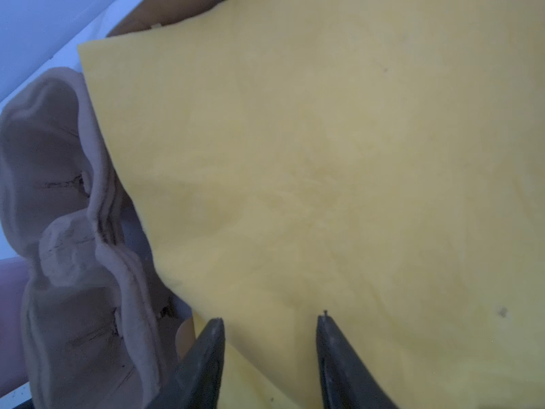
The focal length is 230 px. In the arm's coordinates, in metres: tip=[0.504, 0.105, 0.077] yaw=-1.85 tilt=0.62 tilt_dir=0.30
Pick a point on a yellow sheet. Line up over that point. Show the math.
Yellow sheet: at (355, 152)
Going straight down, the gripper lands at: (275, 315)
Error right in the image ~ 0.035 m
Error up in the image ~ 0.073 m
Image right, in the arm's axes = (cos(yaw), sin(yaw)) = (cos(-1.85), sin(-1.85)) = (-0.276, -0.961)
Image up, in the arm's axes = (-sin(yaw), cos(yaw)) = (0.961, -0.276)
Move = error right * image right + error up * image up = 0.035 * (-0.276, -0.961) + 0.073 * (0.961, -0.276) = (0.060, -0.054) m
Target = tip + move = (0.504, 0.105) + (0.060, -0.054) = (0.564, 0.051) m
Distance to move = sqrt(0.060**2 + (-0.054)**2) = 0.081 m
Lined up already (within 0.02 m)? 0.081 >= 0.02, so no
